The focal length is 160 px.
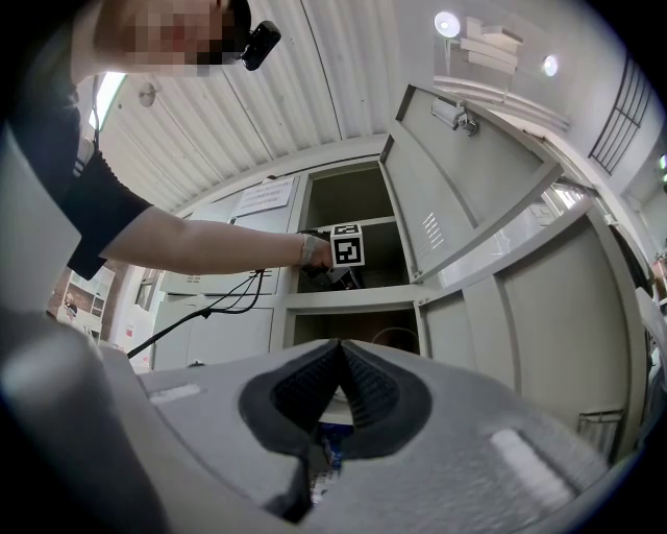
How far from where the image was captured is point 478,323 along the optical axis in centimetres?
13.0

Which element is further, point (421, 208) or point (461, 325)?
point (421, 208)

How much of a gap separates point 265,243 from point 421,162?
32.9cm

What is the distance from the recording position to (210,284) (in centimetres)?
37.3

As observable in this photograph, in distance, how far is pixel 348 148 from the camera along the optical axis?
119.9 cm

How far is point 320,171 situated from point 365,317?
58.9 cm

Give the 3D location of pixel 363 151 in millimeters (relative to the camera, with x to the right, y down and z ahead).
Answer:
(231, -979, 1210)

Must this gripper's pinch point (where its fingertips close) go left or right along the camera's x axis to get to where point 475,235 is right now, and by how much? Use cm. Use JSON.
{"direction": "right", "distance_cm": 16.6}

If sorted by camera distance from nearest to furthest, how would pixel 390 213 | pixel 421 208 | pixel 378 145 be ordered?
pixel 421 208
pixel 390 213
pixel 378 145

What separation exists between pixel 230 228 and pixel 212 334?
278 millimetres

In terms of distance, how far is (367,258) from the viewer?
1.922 feet

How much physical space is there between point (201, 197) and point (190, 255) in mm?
2199

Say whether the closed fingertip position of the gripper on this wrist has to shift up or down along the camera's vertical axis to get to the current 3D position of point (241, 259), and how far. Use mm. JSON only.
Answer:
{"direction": "up", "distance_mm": 60}

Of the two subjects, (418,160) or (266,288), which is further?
(266,288)

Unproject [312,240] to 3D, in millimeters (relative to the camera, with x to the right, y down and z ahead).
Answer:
(-51, -47, 317)

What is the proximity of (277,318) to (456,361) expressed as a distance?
1.014ft

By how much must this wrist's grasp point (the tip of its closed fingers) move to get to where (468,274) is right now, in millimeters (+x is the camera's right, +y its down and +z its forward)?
(174, -38, 60)

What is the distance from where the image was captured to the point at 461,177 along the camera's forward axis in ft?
0.569

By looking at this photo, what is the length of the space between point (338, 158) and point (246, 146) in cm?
95.0

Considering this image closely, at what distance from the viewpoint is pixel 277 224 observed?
41.7cm

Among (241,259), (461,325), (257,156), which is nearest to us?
(461,325)

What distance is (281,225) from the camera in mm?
412

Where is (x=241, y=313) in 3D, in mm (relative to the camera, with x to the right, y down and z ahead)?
(-218, 115, 319)

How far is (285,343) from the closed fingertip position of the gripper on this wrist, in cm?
21.7

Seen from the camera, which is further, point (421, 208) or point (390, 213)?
point (390, 213)

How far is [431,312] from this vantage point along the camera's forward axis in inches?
8.75

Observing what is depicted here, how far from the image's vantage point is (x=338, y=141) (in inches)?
51.20
